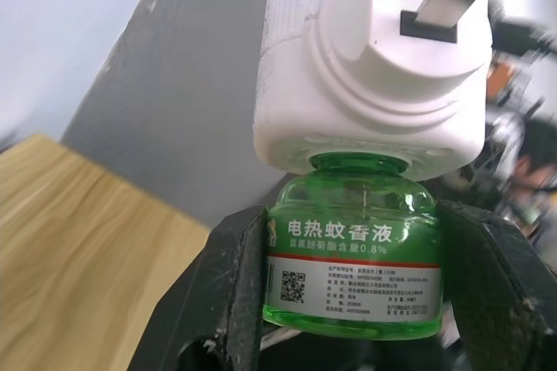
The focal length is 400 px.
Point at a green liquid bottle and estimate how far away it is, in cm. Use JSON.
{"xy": [355, 242], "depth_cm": 8.3}
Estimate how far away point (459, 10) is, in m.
0.069
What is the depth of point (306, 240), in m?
0.085
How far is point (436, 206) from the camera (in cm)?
9.5
